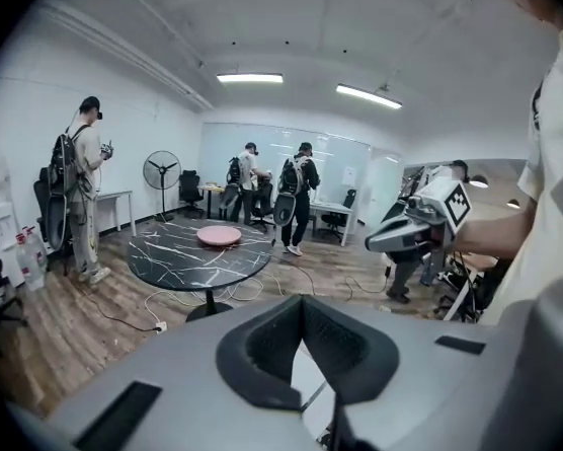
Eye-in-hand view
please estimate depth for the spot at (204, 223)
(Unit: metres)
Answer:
Roughly 1.066 metres.
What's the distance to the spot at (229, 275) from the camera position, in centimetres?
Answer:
Roughly 58.6 centimetres.
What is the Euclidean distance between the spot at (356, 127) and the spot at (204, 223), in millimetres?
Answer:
Roughly 3832 millimetres.
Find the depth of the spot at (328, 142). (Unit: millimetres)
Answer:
Roughly 3182 millimetres.
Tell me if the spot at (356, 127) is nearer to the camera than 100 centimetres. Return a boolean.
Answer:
False
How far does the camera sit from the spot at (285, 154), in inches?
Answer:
Roughly 131.7 inches.
